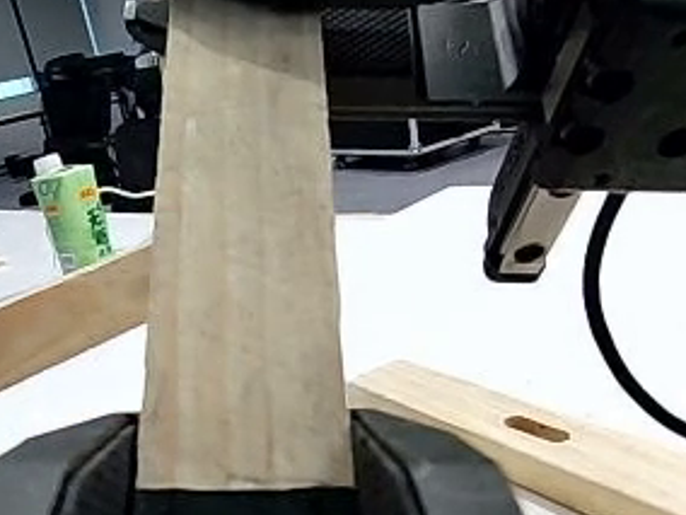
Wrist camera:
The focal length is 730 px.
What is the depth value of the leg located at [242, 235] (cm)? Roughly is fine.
Maybe 11 cm.
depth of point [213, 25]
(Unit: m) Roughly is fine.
It's 0.14 m away.
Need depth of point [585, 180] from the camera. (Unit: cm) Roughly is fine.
The camera is 18 cm from point [585, 180].
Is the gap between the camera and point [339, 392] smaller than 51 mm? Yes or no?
no
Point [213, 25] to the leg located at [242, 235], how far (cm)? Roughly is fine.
Straight line: 5 cm.
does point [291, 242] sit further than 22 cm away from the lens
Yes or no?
no
